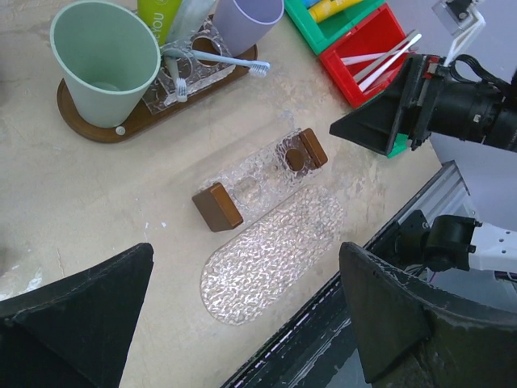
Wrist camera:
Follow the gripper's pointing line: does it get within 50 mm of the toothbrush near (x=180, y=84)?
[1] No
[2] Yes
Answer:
[1]
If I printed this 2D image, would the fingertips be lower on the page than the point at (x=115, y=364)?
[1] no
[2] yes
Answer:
[1]
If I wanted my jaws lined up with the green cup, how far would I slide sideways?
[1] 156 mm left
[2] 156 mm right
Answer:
[1]
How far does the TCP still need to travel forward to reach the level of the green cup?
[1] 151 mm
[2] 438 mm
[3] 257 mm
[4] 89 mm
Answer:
[3]
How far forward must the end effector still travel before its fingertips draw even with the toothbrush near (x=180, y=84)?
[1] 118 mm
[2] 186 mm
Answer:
[2]
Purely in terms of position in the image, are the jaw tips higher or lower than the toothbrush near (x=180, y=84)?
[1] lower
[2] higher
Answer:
[1]
